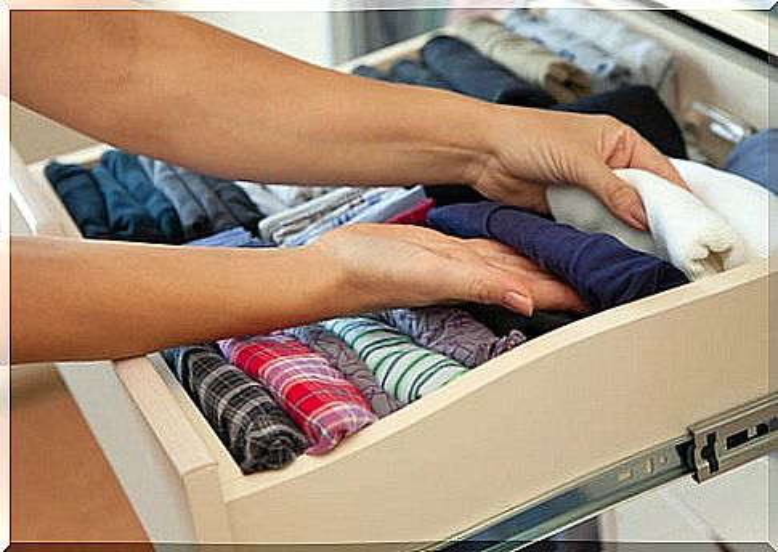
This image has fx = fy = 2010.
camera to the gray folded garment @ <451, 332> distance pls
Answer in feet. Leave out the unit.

4.3

